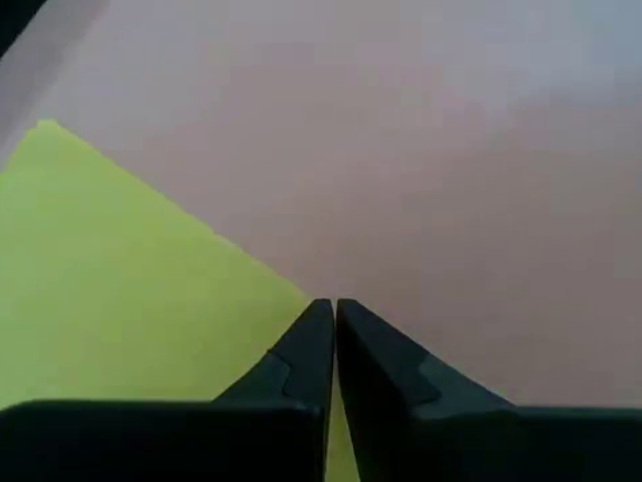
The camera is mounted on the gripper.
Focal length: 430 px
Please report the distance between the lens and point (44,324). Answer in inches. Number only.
5.0
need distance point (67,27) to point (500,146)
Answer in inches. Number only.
6.3
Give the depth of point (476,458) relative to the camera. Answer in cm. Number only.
4.1
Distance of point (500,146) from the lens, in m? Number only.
0.120
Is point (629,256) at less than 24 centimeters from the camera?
Yes.
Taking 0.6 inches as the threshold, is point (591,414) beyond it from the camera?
Yes.
